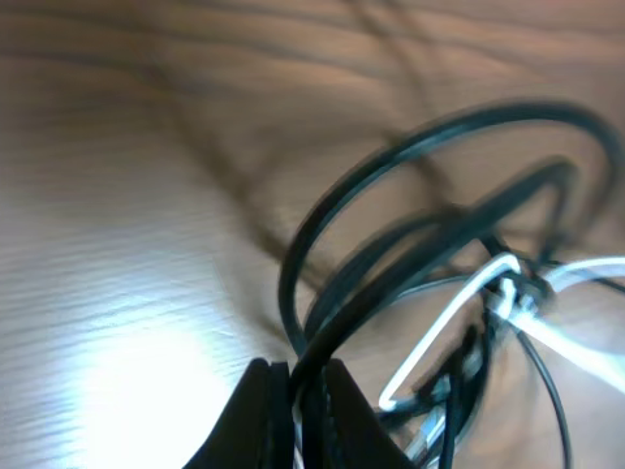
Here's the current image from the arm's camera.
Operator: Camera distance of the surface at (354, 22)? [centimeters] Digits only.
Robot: 19.3
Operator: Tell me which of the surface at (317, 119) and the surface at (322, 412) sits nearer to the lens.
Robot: surface at (322, 412)
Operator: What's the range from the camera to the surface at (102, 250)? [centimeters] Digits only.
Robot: 16.3
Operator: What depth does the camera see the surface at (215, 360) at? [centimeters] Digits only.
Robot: 18.7
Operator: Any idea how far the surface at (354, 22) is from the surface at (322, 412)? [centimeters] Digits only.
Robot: 17.5
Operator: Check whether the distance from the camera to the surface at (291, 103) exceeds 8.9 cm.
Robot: yep
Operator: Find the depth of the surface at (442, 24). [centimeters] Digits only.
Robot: 21.2
